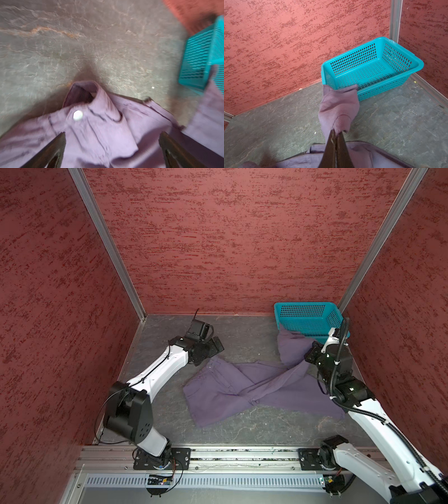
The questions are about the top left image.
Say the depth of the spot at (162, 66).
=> 35.6 centimetres
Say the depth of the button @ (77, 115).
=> 16.5 centimetres
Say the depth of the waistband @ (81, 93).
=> 21.0 centimetres
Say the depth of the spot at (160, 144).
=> 9.2 centimetres
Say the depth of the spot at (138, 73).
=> 30.2 centimetres
